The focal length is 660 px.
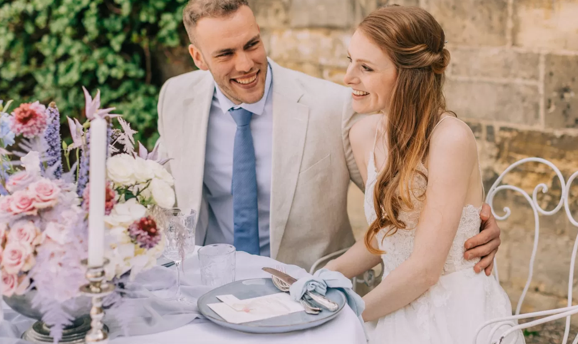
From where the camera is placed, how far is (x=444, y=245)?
2067 millimetres

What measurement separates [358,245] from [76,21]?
9.53ft

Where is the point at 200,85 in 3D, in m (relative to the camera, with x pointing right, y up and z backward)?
(-0.38, 0.38, -2.84)

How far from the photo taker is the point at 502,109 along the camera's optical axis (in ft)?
11.0

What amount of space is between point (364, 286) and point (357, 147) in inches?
28.8

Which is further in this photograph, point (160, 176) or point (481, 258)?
point (481, 258)

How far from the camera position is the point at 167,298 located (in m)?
1.75

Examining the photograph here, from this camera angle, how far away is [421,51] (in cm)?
212

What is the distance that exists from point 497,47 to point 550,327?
4.88 feet

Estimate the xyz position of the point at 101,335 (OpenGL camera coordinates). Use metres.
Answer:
(-0.37, -0.32, -1.28)

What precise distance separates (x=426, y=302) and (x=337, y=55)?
2082 mm

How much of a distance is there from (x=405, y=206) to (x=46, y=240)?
120 cm

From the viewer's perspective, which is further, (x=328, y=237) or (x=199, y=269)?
(x=328, y=237)

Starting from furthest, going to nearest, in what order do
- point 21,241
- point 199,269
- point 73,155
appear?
point 73,155 > point 199,269 > point 21,241

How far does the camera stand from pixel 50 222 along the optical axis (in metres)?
1.34

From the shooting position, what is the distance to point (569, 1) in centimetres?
305

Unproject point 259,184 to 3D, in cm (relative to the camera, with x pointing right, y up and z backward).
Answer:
(-12, -5, -270)

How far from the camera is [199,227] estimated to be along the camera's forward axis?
278 centimetres

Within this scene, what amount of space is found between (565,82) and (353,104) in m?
1.38

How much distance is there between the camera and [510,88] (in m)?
3.30

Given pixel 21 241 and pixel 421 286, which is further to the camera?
pixel 421 286

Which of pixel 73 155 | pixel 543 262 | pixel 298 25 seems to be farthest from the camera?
pixel 73 155

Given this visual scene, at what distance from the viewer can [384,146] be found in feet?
7.62
